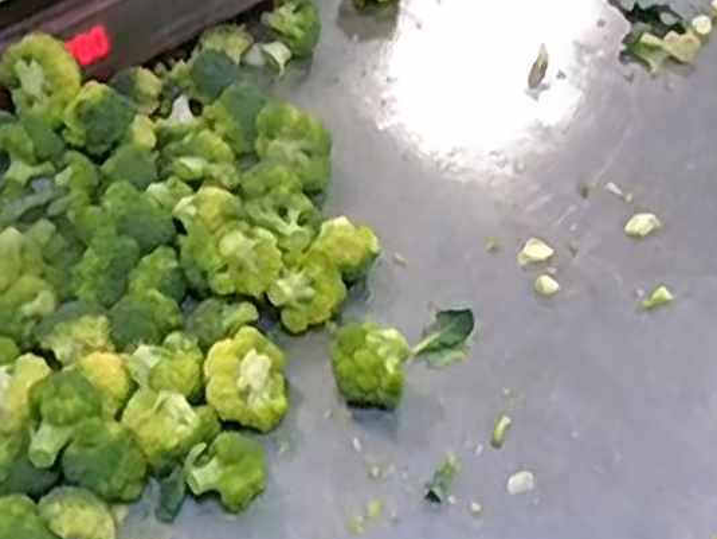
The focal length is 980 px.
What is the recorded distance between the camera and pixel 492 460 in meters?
0.56

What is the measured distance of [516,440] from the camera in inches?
22.59

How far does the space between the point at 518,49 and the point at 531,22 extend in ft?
0.13

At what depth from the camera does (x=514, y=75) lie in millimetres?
786

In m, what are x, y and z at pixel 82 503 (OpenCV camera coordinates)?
(-0.143, 0.121, 0.511)

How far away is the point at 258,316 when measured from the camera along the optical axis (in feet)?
1.99

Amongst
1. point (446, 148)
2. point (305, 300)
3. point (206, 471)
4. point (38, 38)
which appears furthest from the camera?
point (446, 148)

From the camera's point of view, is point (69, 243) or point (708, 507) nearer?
point (708, 507)

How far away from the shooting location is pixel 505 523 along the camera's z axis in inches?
21.31

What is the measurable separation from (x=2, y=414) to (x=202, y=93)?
28.6 centimetres

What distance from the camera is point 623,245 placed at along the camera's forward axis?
2.200ft

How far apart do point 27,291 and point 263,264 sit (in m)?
0.14

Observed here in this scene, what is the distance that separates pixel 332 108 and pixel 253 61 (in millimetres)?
84

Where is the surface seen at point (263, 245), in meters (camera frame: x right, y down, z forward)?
(-0.058, -0.015, 0.600)

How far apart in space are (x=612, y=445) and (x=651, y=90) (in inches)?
13.30

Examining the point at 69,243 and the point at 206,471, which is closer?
the point at 206,471

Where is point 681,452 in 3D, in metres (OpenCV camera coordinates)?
(0.188, 0.106, 0.571)

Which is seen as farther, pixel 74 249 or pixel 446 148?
pixel 446 148

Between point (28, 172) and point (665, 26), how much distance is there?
0.53 metres

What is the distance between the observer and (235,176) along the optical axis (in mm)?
675

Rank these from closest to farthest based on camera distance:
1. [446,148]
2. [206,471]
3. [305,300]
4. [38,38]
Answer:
[206,471] → [305,300] → [38,38] → [446,148]

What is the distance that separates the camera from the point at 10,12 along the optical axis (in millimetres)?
683

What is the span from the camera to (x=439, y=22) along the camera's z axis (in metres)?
0.83
